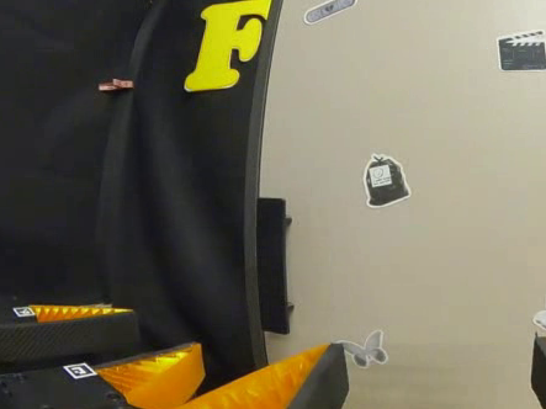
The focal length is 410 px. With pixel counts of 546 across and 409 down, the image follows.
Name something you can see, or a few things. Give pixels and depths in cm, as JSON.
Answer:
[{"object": "sticker-covered cabinet", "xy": [454, 232], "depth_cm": 29.5}]

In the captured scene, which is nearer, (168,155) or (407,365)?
(407,365)

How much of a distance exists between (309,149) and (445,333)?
0.225m

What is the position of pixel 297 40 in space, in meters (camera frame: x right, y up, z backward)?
(0.015, 0.193, -0.385)

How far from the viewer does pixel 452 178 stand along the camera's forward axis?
0.970 feet

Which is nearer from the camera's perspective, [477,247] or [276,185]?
[477,247]

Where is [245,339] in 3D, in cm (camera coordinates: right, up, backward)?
(-9.3, -38.0, -95.7)

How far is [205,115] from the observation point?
3.302 ft

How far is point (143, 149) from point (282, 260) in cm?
85.2

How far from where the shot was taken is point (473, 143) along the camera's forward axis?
0.285m

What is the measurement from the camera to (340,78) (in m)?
0.355

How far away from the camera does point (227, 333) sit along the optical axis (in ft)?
3.214

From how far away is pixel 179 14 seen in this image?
3.582 feet

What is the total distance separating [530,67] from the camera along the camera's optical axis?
25.5 cm

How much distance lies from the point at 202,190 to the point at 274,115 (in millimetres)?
637

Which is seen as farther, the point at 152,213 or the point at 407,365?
the point at 152,213

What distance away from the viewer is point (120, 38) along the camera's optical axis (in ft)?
3.576

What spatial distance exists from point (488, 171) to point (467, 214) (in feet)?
0.145
